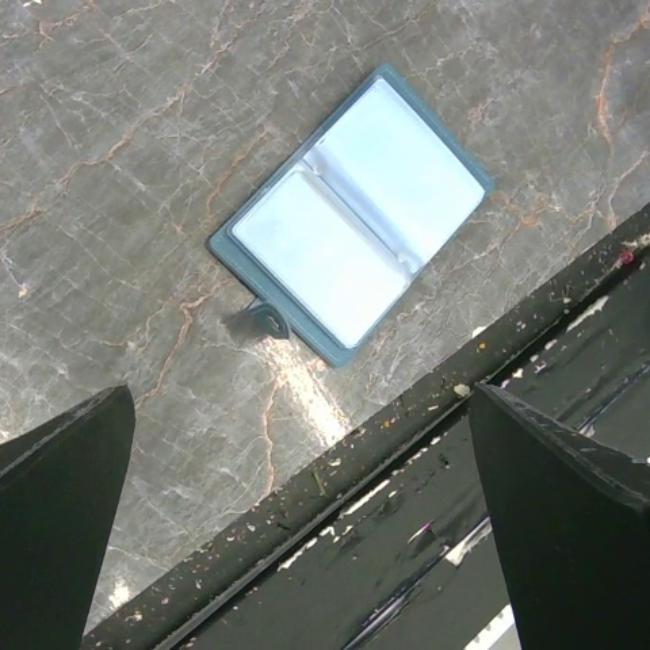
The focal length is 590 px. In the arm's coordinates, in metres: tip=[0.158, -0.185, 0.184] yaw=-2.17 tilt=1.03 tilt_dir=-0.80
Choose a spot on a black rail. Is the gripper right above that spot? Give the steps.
Black rail: at (538, 339)
Going straight down, the gripper lands at: (202, 397)
Gap right in the image ≈ 0.230 m
Gap up in the image ≈ 0.039 m
Image right, in the arm's axes = (cos(yaw), sin(yaw)) = (cos(-2.17), sin(-2.17)) = (-0.564, -0.826)
Image up, in the arm's axes = (-sin(yaw), cos(yaw)) = (0.826, -0.564)
Move = gap right * image right + gap up * image up = 0.230 * (-0.564, -0.826) + 0.039 * (0.826, -0.564) = (-0.098, -0.212) m
Goal = tip + move = (0.158, -0.185) + (-0.098, -0.212) = (0.060, -0.397) m
Distance to move = sqrt((-0.098)^2 + (-0.212)^2) = 0.234 m
Lined up (within 0.02 m)? 0.234 >= 0.02, so no
